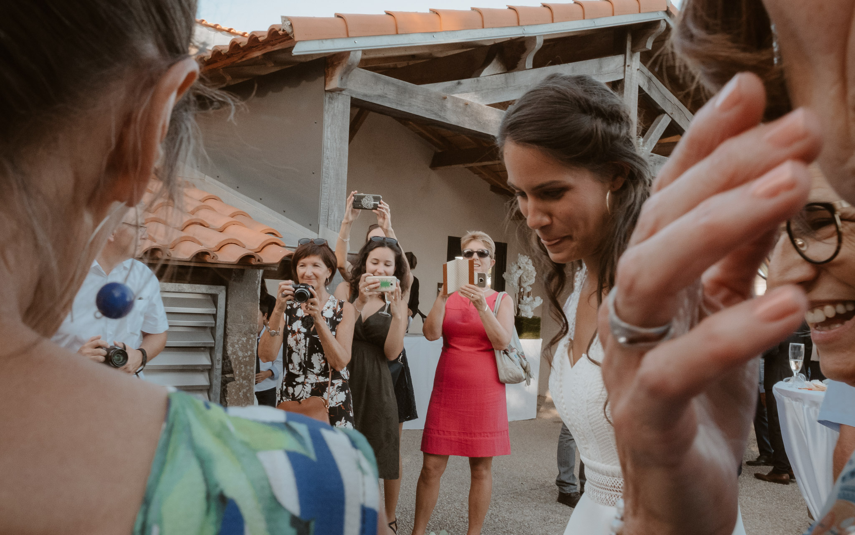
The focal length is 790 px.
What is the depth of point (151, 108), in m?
1.607
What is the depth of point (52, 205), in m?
1.547
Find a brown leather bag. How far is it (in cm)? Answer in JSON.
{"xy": [310, 405], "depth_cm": 420.4}
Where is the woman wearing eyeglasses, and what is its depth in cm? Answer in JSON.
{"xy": [313, 335], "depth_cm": 428.2}
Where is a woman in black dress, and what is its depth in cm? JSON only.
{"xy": [376, 356], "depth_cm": 463.7}
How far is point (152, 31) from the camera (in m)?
1.590
